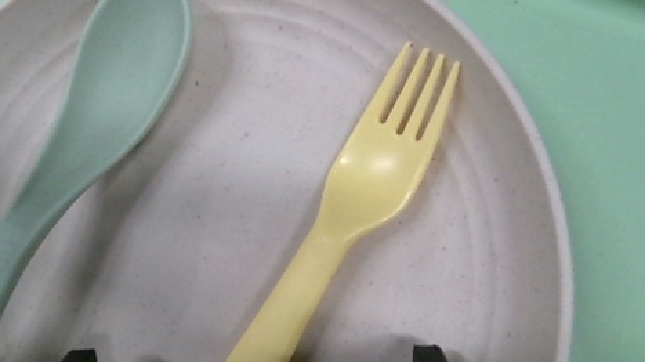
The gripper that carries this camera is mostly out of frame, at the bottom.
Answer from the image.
Prompt: Sighting down the gripper, is the plate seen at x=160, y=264 within 2 centimeters of that line? True or false?
Response: False.

Prompt: How should I move — left/right, up/down — so the gripper aims at the spoon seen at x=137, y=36?
Response: Just 3.8 centimeters to the left and 9.9 centimeters up.

Prompt: What two moves in the plane at right angles to the fingers would put the TCP in line with the tray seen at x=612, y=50?
Response: Translate 10.8 centimeters to the right and 9.4 centimeters up.

Prompt: Is the gripper currently to the right of the fork, so that it must move left? True or false?
Response: False.

Prompt: Along the hand's up/down axis, how far is the fork from the gripper's pointing line?
Response: It's 5.7 centimeters up.

